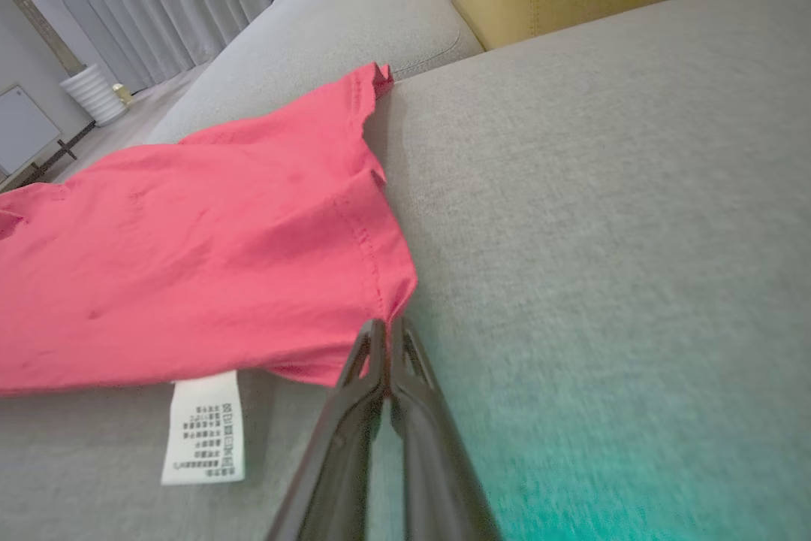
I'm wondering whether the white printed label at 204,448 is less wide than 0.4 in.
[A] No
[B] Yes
[A]
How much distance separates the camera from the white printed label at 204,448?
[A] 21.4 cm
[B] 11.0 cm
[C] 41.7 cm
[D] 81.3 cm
[B]
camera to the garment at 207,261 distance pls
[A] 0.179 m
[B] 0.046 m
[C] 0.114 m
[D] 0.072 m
[A]
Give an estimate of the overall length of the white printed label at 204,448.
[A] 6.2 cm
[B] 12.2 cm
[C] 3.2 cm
[C]
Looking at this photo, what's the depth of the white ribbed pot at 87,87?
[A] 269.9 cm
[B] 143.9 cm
[A]
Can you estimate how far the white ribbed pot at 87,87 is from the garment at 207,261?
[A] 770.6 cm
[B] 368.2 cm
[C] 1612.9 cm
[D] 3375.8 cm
[B]
